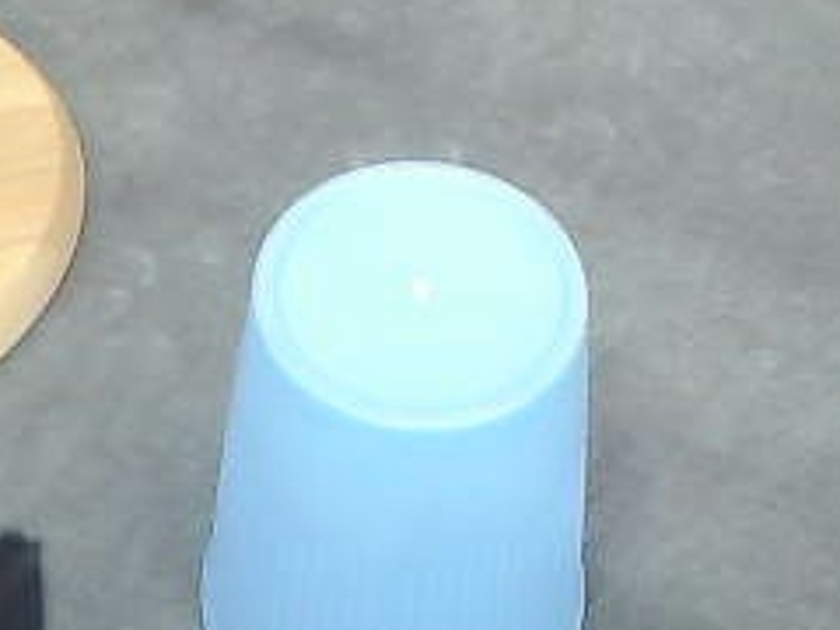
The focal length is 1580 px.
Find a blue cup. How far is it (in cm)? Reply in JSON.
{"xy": [390, 582], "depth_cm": 27.6}
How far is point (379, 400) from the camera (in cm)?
25.3
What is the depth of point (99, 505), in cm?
35.4
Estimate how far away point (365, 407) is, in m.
0.252
